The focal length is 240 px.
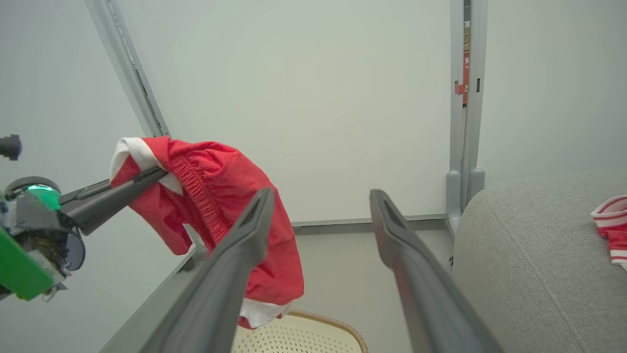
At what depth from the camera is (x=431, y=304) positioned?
0.199 feet

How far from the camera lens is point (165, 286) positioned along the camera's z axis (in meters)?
0.855

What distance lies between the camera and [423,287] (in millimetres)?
65

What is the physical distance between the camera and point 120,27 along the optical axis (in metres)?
0.710

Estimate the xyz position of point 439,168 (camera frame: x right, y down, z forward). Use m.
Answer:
(0.387, -0.022, 0.732)

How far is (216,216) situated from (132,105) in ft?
2.337

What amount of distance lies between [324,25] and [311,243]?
718 mm

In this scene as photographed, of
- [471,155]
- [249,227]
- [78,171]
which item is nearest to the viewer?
[249,227]

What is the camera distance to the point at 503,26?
0.558 metres

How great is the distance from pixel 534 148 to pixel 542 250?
1.703 feet

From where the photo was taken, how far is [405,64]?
0.639m

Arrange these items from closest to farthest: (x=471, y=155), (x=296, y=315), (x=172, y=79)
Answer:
(x=296, y=315) < (x=471, y=155) < (x=172, y=79)

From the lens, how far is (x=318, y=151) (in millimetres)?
790

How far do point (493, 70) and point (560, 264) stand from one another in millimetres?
531

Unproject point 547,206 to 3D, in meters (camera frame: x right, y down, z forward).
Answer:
(0.344, 0.045, 0.339)

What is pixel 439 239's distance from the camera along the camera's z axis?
2.584 ft

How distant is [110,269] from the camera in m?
0.618

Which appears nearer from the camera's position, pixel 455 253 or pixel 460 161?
pixel 455 253

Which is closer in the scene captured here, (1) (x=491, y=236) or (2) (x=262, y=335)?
(1) (x=491, y=236)

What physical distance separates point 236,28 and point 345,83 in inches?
13.87

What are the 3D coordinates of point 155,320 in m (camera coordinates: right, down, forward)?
(-0.495, 0.456, 0.735)

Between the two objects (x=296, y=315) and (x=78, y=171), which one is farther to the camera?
(x=78, y=171)

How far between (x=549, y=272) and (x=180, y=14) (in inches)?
38.88
